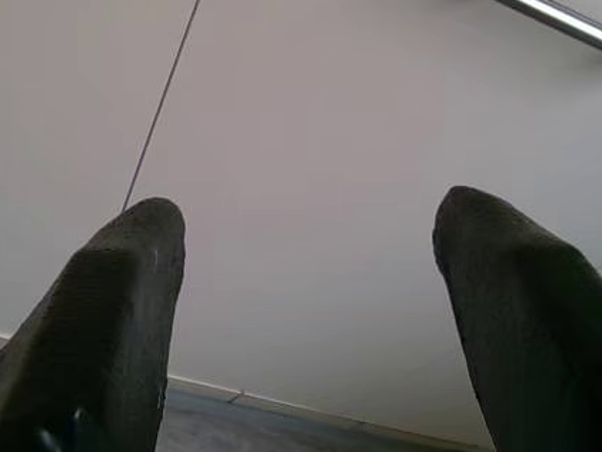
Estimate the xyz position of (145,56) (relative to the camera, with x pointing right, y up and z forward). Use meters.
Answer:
(-0.096, 0.104, 0.342)

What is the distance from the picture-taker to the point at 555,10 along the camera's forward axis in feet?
0.825

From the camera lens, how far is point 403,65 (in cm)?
33.5

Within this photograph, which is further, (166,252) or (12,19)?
(12,19)

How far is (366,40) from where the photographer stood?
32.3 cm

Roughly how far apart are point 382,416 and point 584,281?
86.9 cm

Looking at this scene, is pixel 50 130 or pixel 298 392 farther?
pixel 298 392

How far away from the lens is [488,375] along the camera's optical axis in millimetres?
86

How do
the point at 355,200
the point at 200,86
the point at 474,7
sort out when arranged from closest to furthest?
the point at 474,7 < the point at 200,86 < the point at 355,200

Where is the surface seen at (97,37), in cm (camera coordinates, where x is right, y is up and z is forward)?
(-12.2, 11.3, 33.1)

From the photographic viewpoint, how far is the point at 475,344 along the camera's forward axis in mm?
91

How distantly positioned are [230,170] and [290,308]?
0.215 m

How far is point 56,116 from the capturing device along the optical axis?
0.388m

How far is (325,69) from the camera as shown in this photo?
0.342m

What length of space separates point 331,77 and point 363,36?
3.7 centimetres

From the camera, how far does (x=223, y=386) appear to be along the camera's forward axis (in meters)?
0.832

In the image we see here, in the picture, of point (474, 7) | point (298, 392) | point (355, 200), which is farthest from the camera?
point (298, 392)

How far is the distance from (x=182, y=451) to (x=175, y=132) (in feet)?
1.882

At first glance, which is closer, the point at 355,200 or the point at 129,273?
the point at 129,273

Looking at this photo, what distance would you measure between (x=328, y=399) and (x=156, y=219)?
0.799 meters

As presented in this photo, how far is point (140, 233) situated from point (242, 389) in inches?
31.27

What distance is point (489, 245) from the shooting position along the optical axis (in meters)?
0.084

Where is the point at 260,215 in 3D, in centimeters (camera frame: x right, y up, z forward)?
(-3.3, 1.0, 47.0)
